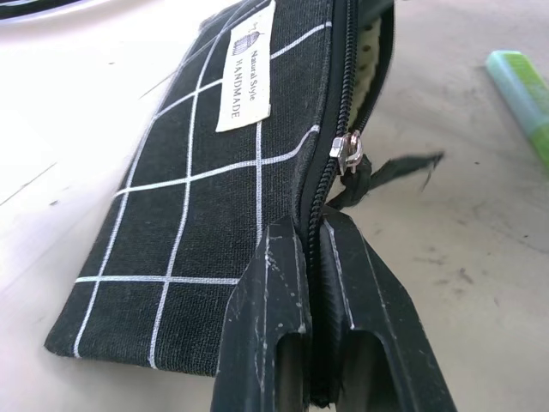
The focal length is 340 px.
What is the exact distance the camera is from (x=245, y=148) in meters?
0.13

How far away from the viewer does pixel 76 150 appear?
175mm

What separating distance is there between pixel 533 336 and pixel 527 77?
174 millimetres

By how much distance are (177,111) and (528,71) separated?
229 mm

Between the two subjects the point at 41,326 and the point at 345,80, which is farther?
the point at 41,326

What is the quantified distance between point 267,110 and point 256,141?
13 mm

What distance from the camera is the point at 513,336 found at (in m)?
0.13

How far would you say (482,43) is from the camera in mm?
249

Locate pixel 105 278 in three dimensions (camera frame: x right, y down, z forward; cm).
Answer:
(-6.8, 2.8, 13.4)

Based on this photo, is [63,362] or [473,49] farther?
[473,49]

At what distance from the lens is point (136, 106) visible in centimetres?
19.4

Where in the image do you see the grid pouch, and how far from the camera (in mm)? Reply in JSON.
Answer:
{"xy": [214, 222], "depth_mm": 126}

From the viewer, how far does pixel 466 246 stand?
0.16m

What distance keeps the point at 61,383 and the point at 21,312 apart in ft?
0.11

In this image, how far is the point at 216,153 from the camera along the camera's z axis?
0.459ft

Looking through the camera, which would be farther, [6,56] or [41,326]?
[6,56]

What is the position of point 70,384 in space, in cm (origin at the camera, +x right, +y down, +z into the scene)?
(-7.2, 6.2, 11.7)

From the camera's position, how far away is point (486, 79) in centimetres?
23.2
